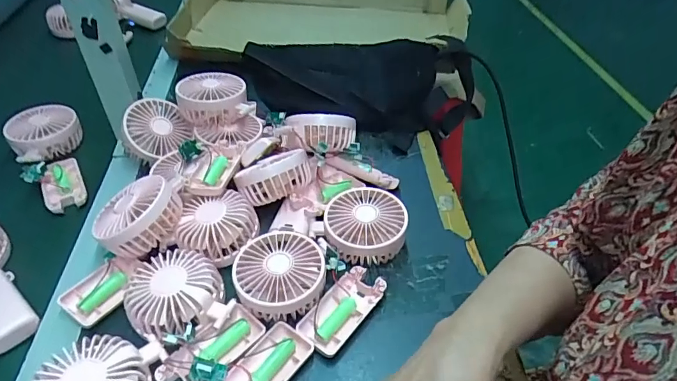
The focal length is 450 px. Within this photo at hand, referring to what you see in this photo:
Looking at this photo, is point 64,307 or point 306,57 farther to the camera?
point 306,57

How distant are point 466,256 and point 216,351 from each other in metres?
0.272

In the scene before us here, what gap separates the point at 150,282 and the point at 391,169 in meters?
0.316

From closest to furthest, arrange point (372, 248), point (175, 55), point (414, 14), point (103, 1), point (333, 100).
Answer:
point (372, 248)
point (103, 1)
point (333, 100)
point (175, 55)
point (414, 14)

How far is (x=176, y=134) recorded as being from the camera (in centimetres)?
58.9

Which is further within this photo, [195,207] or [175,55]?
[175,55]

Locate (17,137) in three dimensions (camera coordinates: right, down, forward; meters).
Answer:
(-0.425, -0.071, 0.597)

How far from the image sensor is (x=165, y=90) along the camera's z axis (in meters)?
0.796

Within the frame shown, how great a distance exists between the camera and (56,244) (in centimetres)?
50.9

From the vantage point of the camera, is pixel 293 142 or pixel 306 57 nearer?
pixel 293 142

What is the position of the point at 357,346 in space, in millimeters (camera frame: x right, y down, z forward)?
(17, 141, 408)

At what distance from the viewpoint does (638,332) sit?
231 mm

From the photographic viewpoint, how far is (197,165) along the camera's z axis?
1.750ft

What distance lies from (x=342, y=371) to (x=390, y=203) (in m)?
0.177

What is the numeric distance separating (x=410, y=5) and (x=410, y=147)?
1.630ft

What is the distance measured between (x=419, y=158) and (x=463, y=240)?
14.7 centimetres

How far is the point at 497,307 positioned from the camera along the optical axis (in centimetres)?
30.5

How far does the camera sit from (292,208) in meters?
0.507

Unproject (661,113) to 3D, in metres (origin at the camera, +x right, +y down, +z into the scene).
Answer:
(0.181, -0.043, 0.252)

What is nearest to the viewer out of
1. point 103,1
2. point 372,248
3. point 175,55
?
point 372,248

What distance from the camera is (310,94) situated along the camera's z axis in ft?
2.107

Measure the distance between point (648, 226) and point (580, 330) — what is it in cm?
7.4

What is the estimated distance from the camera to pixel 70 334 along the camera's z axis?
0.411 m
